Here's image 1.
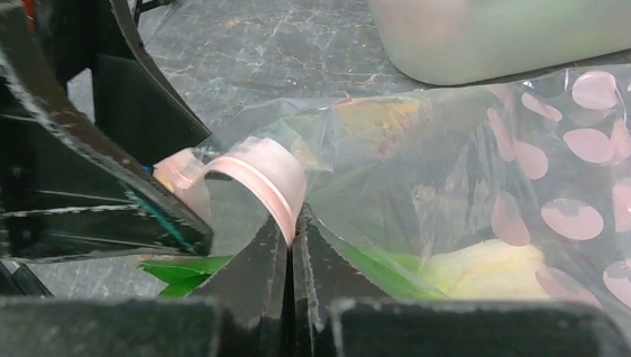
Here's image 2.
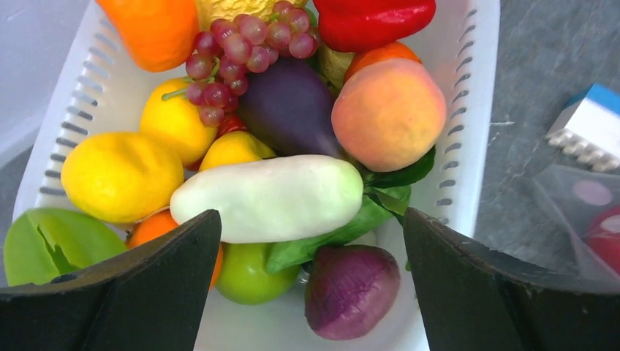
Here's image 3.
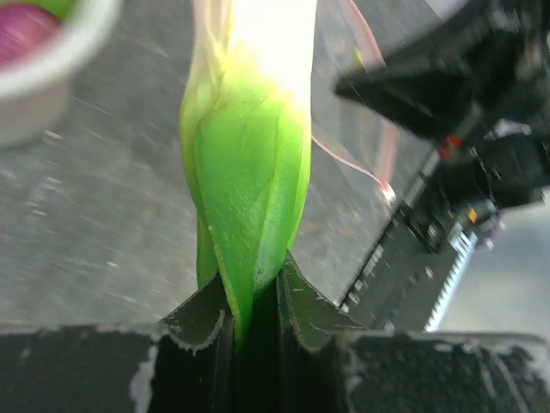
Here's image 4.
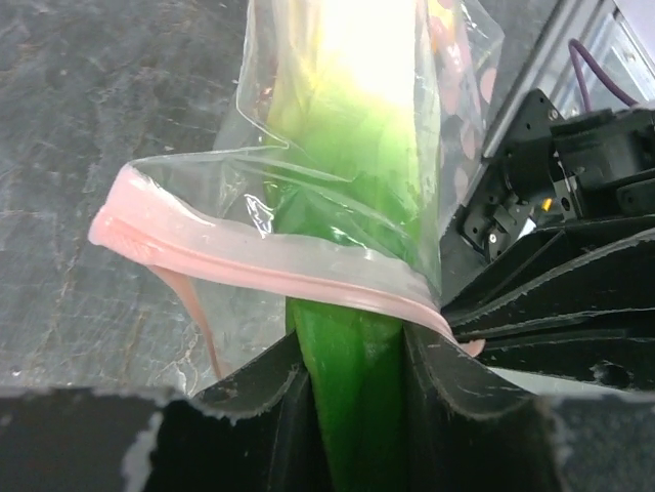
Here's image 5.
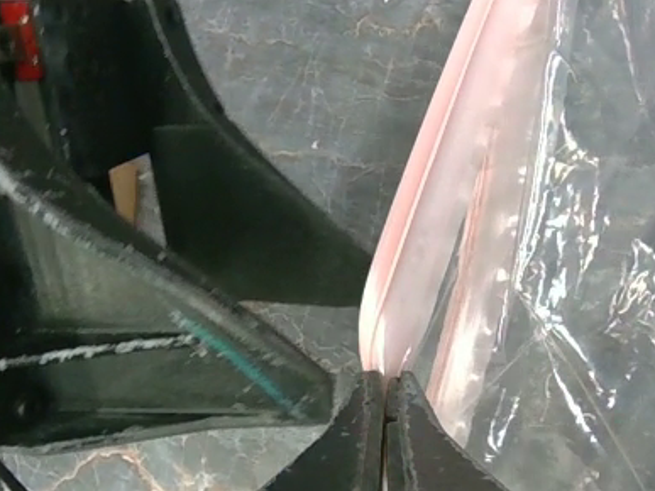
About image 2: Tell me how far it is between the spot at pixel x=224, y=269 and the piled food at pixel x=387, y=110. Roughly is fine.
I get 0.18 m.
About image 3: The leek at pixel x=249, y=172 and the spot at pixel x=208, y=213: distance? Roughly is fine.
Just about 0.02 m.
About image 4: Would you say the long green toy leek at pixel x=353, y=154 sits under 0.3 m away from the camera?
Yes.
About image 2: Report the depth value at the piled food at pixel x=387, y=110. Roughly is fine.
That's 0.19 m.
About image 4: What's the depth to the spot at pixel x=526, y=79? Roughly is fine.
The camera is 0.47 m from the spot at pixel x=526, y=79.
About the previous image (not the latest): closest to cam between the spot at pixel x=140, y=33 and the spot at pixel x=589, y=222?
The spot at pixel x=589, y=222 is in front.
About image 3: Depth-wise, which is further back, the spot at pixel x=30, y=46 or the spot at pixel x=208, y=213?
The spot at pixel x=30, y=46 is more distant.
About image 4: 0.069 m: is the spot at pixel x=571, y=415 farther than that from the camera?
No.
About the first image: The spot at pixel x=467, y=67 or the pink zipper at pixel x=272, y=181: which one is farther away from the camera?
It would be the spot at pixel x=467, y=67.
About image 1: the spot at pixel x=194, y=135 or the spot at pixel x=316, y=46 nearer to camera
The spot at pixel x=194, y=135 is nearer the lens.
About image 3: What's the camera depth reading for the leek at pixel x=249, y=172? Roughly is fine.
Its depth is about 0.12 m.
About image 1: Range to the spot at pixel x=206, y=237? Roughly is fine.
0.20 m from the camera.
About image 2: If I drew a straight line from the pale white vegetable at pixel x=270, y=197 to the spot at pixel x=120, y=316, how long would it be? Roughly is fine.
Estimated: 0.13 m.
